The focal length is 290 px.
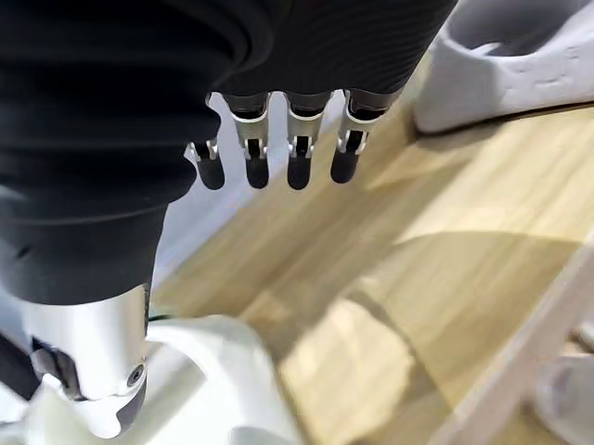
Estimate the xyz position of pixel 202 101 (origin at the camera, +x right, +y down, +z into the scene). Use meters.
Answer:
(-0.015, -0.025, 0.055)

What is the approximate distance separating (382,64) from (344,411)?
6.77 inches

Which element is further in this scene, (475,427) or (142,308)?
(475,427)

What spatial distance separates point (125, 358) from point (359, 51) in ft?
0.31

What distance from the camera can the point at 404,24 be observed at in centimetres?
6.2

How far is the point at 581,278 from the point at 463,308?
0.06 meters

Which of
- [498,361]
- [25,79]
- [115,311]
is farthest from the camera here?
[498,361]

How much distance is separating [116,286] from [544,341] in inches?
8.17

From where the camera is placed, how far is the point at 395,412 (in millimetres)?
156

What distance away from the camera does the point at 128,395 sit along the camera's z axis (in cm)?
8.1

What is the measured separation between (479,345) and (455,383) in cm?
2.4

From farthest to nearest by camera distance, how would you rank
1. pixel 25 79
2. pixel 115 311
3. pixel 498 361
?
pixel 498 361 > pixel 115 311 > pixel 25 79

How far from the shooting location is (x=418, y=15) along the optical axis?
60 millimetres

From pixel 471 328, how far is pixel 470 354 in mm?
15

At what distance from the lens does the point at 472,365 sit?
5.98 inches

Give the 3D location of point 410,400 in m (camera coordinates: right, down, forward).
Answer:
(0.068, 0.087, 0.156)

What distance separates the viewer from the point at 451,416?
0.473ft

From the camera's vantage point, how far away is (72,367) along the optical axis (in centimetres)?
6.8

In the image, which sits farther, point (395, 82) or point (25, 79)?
point (395, 82)

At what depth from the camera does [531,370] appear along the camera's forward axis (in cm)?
16.7

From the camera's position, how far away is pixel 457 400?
147mm

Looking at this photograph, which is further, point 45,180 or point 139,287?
point 139,287

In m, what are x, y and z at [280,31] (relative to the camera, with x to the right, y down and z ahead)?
(0.000, -0.042, 0.060)
